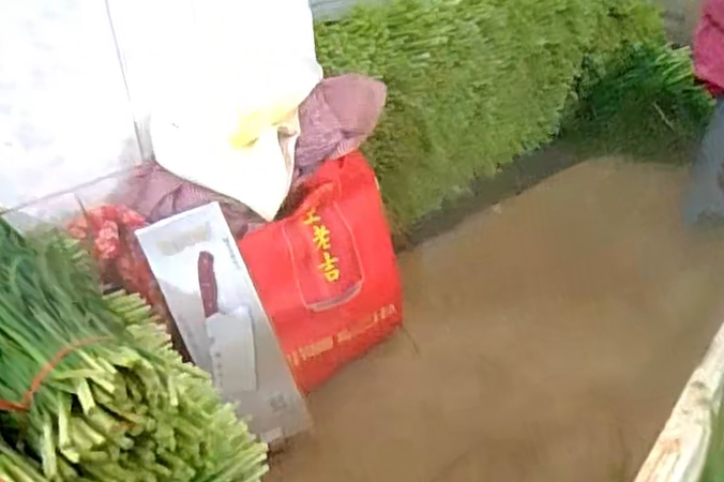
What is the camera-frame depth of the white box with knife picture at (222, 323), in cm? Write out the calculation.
Edge pixels: (173, 215), (275, 444)
Real size across the line of sight ≈ 32.5 cm
Size in pixels = sqrt((275 - 173)^2 + (444 - 215)^2) = 251 px
Focal length ≈ 680 px
Depth = focal length * real size / size in pixels = 680 * 32.5 / 251 = 88.0 cm
